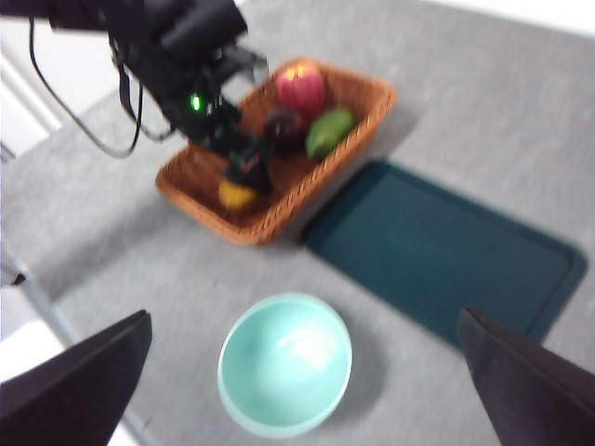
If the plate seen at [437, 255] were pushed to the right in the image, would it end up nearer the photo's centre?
no

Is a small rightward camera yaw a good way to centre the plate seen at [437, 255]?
yes

